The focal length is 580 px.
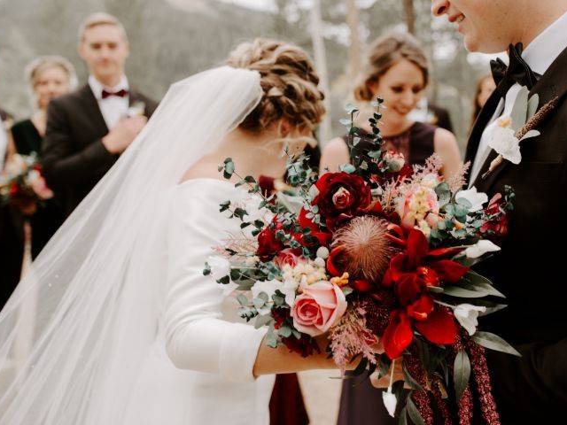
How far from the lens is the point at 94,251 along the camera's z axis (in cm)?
204

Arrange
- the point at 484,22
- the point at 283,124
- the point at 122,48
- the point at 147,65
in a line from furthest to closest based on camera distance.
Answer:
the point at 147,65 > the point at 122,48 > the point at 283,124 > the point at 484,22

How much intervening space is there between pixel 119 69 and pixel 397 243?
4.01 metres

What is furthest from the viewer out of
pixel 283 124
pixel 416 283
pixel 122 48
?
pixel 122 48

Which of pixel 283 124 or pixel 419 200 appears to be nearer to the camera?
pixel 419 200

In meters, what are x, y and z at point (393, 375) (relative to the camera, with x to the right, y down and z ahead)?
(0.27, 0.40, 1.41)

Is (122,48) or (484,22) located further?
(122,48)

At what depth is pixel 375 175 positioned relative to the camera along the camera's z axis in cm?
142

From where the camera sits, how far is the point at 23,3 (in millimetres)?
39386

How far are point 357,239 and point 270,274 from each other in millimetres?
220

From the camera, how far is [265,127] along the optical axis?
213cm

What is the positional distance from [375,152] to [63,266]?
1.24 metres

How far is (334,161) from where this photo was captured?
354cm

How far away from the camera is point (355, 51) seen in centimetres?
1220

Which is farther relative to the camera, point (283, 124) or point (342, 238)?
point (283, 124)

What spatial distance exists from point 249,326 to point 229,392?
427 millimetres

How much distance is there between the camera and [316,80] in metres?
2.28

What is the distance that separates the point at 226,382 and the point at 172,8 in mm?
39468

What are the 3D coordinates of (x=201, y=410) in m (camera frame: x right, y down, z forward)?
(-0.27, 0.65, 1.91)

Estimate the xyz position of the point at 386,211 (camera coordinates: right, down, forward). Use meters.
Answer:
(0.24, 0.00, 1.36)

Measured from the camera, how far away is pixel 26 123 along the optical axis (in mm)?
5810

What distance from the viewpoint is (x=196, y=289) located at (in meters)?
1.66

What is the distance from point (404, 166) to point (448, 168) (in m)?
2.29
